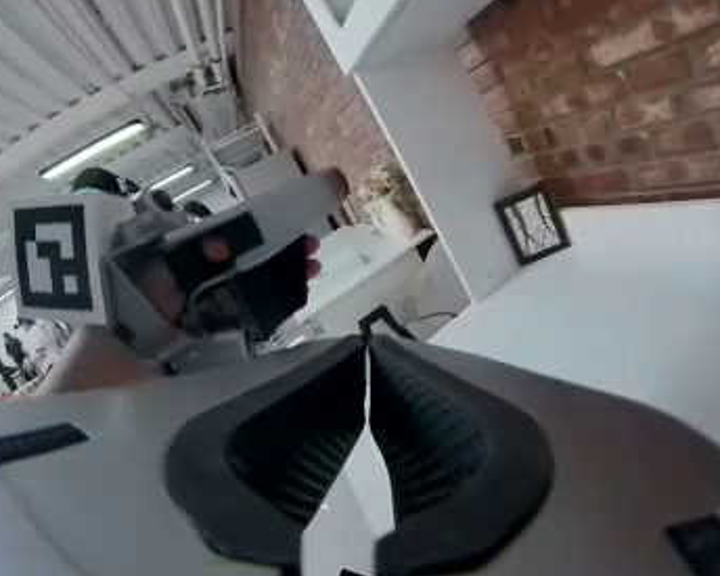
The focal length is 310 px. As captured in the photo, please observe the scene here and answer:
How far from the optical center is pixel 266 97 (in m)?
2.29

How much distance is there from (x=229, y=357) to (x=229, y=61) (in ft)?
11.38

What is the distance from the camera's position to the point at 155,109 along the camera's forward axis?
2.75 m

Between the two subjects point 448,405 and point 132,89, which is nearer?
point 448,405

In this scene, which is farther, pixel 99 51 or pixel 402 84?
pixel 99 51

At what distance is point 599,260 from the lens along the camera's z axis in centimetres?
50.4

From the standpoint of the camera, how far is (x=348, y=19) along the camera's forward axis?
1.150 ft

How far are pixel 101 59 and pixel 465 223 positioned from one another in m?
3.06

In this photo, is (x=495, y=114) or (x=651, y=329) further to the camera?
(x=495, y=114)

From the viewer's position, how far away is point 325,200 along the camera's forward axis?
0.15 metres

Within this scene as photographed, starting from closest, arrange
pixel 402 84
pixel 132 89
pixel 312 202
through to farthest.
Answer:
pixel 312 202 → pixel 402 84 → pixel 132 89

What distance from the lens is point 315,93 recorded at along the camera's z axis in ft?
4.65

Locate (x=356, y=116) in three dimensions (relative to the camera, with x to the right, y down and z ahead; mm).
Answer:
(-18, -714, 1194)

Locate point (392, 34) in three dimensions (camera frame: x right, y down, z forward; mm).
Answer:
(46, -356, 353)

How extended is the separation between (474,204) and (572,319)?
0.28m

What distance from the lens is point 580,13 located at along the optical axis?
0.31 m

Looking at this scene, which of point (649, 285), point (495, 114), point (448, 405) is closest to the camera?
point (448, 405)

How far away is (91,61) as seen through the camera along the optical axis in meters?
1.65

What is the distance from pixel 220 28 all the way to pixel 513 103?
2.27 m

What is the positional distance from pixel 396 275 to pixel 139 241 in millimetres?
1082

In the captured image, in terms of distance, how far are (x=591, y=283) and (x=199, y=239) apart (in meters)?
0.58

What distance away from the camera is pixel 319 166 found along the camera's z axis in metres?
2.13

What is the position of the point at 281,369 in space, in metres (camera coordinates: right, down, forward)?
(-0.023, 0.024, 0.095)
